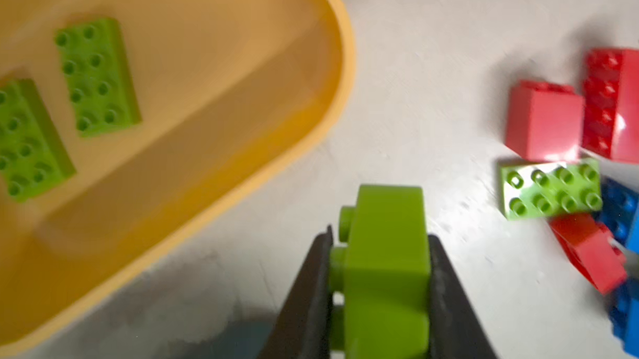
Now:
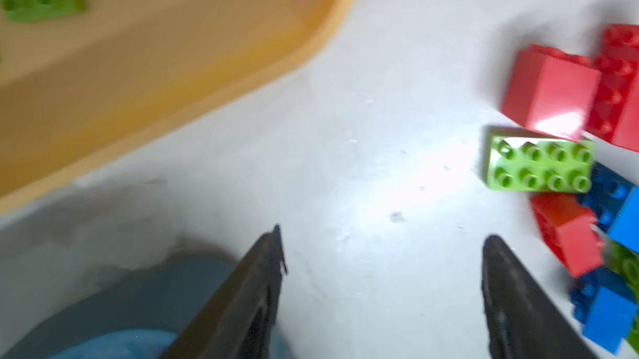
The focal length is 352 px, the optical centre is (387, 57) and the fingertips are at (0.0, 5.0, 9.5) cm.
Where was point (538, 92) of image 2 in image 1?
[532, 124]
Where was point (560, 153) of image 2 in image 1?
[567, 175]
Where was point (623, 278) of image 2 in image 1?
out of view
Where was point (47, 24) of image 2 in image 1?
[110, 136]
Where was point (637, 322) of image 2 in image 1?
out of view
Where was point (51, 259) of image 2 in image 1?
[128, 341]
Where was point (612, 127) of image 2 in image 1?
[608, 144]
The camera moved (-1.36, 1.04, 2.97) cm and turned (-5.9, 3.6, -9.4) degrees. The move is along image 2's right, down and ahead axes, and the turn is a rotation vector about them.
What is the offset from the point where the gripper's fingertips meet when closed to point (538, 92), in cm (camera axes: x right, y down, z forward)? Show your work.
Same point in image 1: (532, 124)
Lens distortion: small
With the camera's turn undone = (532, 124) rotated by (5.9, -3.6, 9.4) degrees = (495, 106)
Parallax in x = 495 - 538 = -43 px
Pixels from centre = 495 - 387 = 108 px
Depth = (focal length * move right - pixels from centre * move ahead) / parallax = (352 * (-1.36) - 108 * 2.97) / (-43) = (-478.72 - 320.76) / (-43) = -799.48 / (-43) = 18.6 cm
Right of the camera ~ 8.1 cm
Down from the camera ~ 1.7 cm
From the fingertips = (right, down, depth) - fingertips = (8.1, 1.7, 18.6) - (0.0, 5.0, 9.5) = (8.1, -3.3, 9.1) cm
If I closed now, would that point be between the fingertips? no
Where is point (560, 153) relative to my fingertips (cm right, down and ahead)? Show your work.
Same point in image 1: (567, 175)
Lens distortion: small
With the camera's turn undone = (567, 175) rotated by (5.9, -3.6, 9.4) degrees = (518, 158)
Parallax in x = 518 - 560 = -42 px
Pixels from centre = 518 - 387 = 131 px
Depth = (focal length * move right - pixels from centre * move ahead) / parallax = (352 * (-1.36) - 131 * 2.97) / (-42) = (-478.72 - 389.07) / (-42) = -867.79 / (-42) = 20.7 cm
Right of the camera ~ 10.3 cm
Down from the camera ~ 5.3 cm
From the fingertips = (right, down, depth) - fingertips = (10.3, 5.3, 20.7) - (0.0, 5.0, 9.5) = (10.3, 0.3, 11.2) cm
If I closed now, would that point be between the fingertips? no
